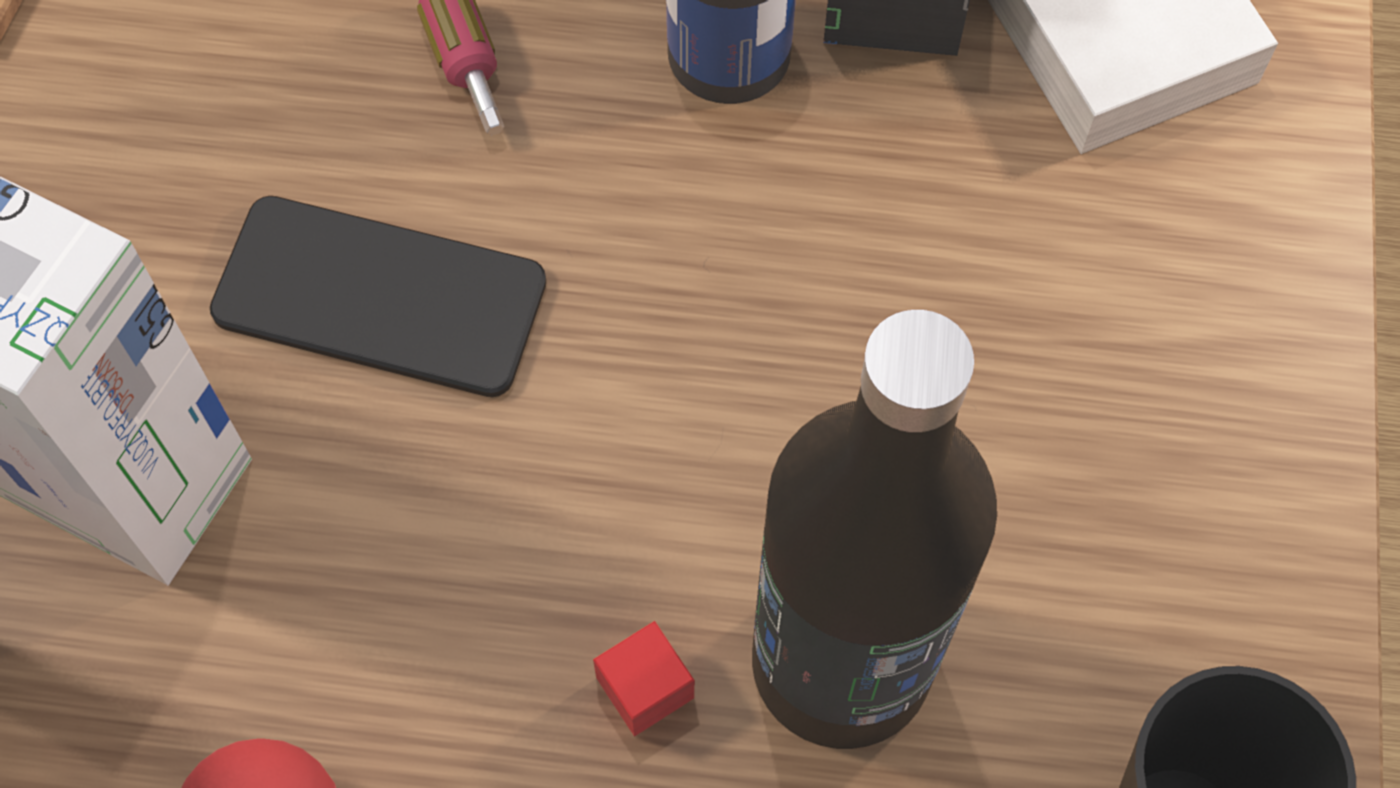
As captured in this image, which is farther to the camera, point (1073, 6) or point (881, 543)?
point (1073, 6)

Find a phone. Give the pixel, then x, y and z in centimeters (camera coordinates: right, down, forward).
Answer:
[379,295], at (-14.3, -4.4, 87.3)

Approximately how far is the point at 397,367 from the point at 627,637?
159mm

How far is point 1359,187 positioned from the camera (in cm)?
90.7

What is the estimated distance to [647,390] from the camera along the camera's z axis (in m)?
0.864

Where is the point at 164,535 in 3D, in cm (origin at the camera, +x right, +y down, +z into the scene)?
(-21.9, 5.8, 80.0)

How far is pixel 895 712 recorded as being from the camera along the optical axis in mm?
760

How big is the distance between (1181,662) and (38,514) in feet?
1.600

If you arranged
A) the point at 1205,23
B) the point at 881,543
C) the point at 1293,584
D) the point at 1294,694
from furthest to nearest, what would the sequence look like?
the point at 1205,23
the point at 1293,584
the point at 1294,694
the point at 881,543

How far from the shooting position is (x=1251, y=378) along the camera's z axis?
2.847ft

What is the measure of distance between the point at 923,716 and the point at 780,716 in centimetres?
6.0

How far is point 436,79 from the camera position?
36.56 inches

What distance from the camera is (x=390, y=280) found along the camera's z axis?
876 millimetres

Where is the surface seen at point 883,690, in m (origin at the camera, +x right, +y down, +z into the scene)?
(0.068, 0.109, 0.719)

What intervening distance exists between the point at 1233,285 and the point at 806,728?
0.290m

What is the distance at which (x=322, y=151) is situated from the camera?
2.994ft

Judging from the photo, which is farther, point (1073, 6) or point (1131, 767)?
point (1073, 6)

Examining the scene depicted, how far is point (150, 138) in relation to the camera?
0.915 meters

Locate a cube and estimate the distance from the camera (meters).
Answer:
(644, 678), 0.781 meters
